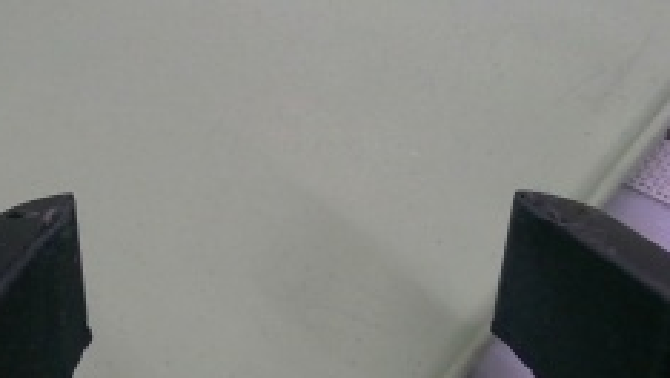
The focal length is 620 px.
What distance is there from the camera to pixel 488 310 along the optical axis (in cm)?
13.4

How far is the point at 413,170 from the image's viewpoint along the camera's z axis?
15.8cm

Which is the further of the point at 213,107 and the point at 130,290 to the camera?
the point at 213,107

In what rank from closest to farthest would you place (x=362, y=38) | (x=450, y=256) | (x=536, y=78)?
(x=450, y=256) → (x=536, y=78) → (x=362, y=38)

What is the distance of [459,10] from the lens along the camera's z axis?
0.183 m

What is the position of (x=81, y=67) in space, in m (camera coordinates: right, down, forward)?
(-0.090, -0.044, 0.216)

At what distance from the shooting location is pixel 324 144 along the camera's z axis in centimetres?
16.9

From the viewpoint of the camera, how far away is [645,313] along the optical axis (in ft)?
0.256

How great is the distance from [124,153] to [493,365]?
122 millimetres

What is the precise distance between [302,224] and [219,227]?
0.023 m

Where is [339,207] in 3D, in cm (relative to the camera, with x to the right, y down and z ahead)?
(0.1, 0.5, 15.7)

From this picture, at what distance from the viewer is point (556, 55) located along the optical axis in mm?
166

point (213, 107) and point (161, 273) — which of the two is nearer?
point (161, 273)

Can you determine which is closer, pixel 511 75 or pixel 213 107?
pixel 511 75

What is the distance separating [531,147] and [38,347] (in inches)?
4.61

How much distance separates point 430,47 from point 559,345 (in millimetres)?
105

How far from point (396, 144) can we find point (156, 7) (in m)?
0.112

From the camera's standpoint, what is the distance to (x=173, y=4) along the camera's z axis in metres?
0.220

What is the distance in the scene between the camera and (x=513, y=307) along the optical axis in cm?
10.3

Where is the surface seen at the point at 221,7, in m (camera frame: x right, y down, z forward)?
(-0.039, -0.061, 0.212)

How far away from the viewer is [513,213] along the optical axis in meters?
0.103

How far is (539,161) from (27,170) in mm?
154

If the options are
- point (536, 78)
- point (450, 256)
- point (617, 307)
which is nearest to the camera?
point (617, 307)
